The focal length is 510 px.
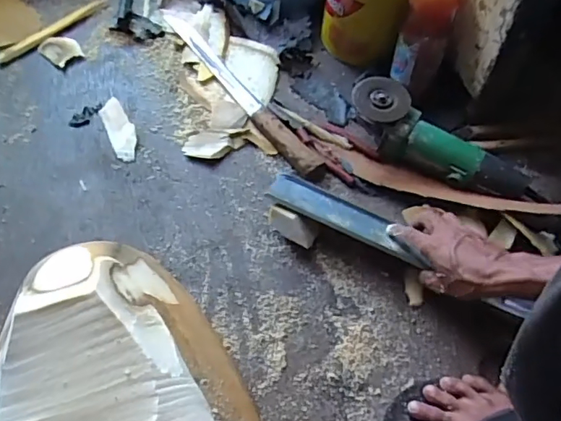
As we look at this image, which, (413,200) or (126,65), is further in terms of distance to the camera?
(126,65)

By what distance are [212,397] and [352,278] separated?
260 mm

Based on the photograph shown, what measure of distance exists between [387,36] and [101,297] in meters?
0.59

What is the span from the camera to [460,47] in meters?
0.79

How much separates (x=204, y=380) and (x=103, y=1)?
2.481ft

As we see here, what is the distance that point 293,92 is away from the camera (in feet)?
2.83

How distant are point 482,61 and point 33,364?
0.68 meters

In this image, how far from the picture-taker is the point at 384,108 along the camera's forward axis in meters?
0.74

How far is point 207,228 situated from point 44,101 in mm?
377

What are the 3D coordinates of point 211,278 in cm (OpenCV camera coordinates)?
(-9.5, 9.3, 69.3)

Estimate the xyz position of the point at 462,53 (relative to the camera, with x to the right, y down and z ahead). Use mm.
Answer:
(267, -232, 784)

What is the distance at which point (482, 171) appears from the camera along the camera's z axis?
73.3 centimetres

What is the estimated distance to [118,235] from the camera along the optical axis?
2.374 ft

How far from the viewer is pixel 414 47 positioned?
76.5 cm

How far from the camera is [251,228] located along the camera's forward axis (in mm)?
731

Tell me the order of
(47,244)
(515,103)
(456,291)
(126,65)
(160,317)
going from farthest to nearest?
(126,65) > (515,103) > (47,244) > (456,291) > (160,317)

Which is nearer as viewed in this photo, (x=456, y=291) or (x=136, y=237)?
(x=456, y=291)

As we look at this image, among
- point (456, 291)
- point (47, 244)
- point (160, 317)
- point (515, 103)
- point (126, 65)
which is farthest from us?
point (126, 65)

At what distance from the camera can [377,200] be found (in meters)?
0.76

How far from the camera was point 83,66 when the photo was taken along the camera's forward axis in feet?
2.88

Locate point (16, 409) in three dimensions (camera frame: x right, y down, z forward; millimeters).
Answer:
(-250, 189, 466)

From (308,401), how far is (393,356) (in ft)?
0.40
